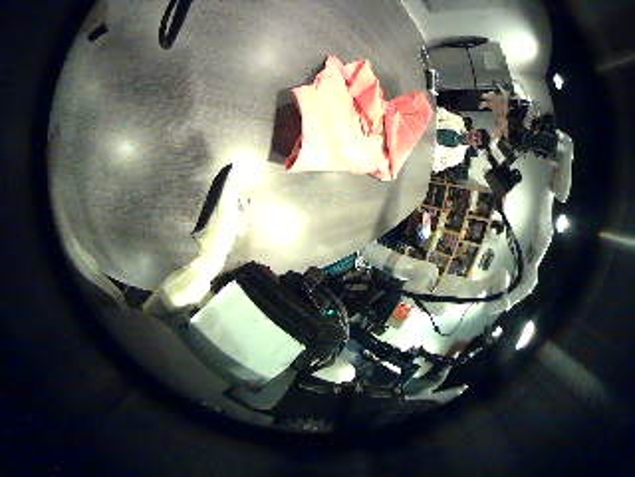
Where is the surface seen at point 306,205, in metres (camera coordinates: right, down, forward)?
(-0.024, 0.082, 0.269)

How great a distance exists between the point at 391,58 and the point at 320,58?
0.339 meters

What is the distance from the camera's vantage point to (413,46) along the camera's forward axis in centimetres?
58.4

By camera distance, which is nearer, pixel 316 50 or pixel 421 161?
pixel 316 50

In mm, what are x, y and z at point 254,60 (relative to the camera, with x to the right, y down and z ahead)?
(-95, -147, 183)

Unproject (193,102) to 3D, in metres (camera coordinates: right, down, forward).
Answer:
(-0.159, -0.073, 0.144)

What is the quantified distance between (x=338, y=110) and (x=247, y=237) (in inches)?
9.89

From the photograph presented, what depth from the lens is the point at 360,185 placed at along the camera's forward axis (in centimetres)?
36.3

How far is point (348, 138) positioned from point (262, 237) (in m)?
0.214

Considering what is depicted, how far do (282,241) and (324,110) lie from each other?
0.763 ft

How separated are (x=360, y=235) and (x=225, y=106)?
1.432ft

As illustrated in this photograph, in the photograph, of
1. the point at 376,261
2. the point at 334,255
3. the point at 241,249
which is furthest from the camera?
the point at 376,261

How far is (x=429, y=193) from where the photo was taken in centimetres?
207.1

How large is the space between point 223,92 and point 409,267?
689 millimetres

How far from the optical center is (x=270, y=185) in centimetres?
22.4

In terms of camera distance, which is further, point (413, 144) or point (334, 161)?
point (413, 144)

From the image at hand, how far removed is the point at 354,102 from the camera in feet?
0.933

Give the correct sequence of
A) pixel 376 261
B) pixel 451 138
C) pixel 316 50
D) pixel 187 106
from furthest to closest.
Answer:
pixel 451 138
pixel 376 261
pixel 316 50
pixel 187 106

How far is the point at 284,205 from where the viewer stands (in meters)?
0.241

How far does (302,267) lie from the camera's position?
27.9 cm

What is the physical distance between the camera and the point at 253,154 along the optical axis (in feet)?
0.662

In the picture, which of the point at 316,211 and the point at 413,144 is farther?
the point at 413,144

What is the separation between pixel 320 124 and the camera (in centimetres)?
19.7
